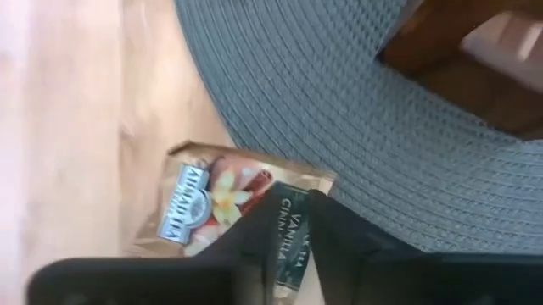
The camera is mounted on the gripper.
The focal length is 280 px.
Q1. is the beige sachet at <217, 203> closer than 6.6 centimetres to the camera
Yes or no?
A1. No

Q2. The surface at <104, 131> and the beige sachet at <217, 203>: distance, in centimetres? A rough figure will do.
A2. Approximately 7 centimetres

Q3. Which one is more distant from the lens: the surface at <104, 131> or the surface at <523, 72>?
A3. The surface at <104, 131>

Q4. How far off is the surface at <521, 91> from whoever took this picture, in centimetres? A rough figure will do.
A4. Approximately 10 centimetres

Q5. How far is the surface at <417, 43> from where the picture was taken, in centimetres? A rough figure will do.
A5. Approximately 11 centimetres

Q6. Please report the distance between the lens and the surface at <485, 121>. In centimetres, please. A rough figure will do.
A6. Approximately 13 centimetres

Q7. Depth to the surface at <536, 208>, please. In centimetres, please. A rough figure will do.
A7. Approximately 12 centimetres

